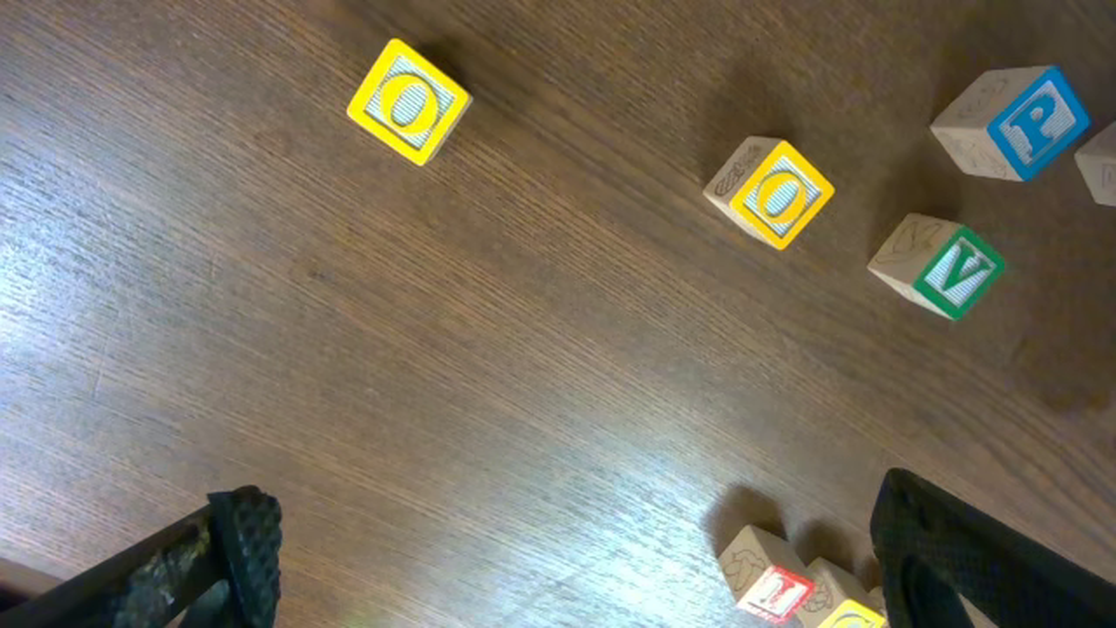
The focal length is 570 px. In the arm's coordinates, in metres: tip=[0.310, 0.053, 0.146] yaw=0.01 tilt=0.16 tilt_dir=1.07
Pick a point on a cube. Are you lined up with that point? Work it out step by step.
Cube: pixel (1013, 121)
Going straight down, the gripper lands at: (527, 279)
Gap right in the image ≈ 0.181 m
Gap up in the image ≈ 0.068 m
Image right, in the arm's axes = (cos(yaw), sin(yaw)) = (cos(0.01), sin(0.01)) = (1.000, 0.010)
Image up, in the arm's axes = (-sin(yaw), cos(yaw)) = (-0.010, 1.000)
Move = gap right · image right + gap up · image up = 0.181 · (1.000, 0.010) + 0.068 · (-0.010, 1.000) = (0.180, 0.070) m
New position = tip + move = (0.310, 0.053) + (0.180, 0.070) = (0.490, 0.123) m
Length of the move = √(0.180² + 0.070²) = 0.193 m
Lined up (within 0.02 m)? 0.193 ≥ 0.02, so no
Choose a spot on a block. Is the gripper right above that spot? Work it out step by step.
Block: pixel (408, 105)
Going straight down, the gripper lands at: (527, 279)
Gap right in the image ≈ -0.041 m
Gap up in the image ≈ 0.069 m
Image right, in the arm's axes = (cos(yaw), sin(yaw)) = (cos(0.01), sin(0.01)) = (1.000, 0.010)
Image up, in the arm's axes = (-sin(yaw), cos(yaw)) = (-0.010, 1.000)
Move = gap right · image right + gap up · image up = -0.041 · (1.000, 0.010) + 0.069 · (-0.010, 1.000) = (-0.042, 0.069) m
New position = tip + move = (0.310, 0.053) + (-0.042, 0.069) = (0.268, 0.122) m
Length of the move = √((-0.042)² + 0.069²) = 0.081 m
Lined up (within 0.02 m)? 0.081 ≥ 0.02, so no
